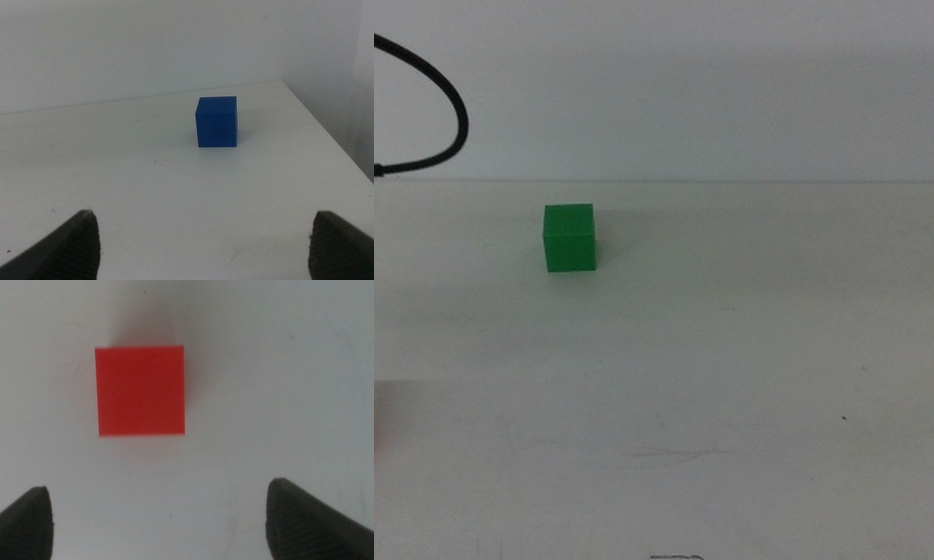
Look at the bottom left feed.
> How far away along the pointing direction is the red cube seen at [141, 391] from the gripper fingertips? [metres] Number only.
0.080
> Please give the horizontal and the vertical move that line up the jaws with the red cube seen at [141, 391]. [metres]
0.010 left, 0.016 up
